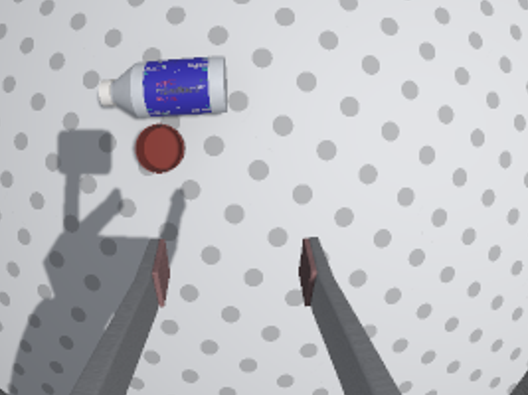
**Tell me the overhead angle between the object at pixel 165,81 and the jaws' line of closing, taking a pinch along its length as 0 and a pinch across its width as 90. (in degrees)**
2

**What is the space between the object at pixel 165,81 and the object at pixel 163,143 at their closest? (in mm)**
8

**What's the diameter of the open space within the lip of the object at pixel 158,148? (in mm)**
52

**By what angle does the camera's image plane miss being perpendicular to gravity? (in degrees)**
9

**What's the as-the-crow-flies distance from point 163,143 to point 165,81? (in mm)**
83

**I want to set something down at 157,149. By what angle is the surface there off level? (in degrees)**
1

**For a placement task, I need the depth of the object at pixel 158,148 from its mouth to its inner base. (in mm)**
23

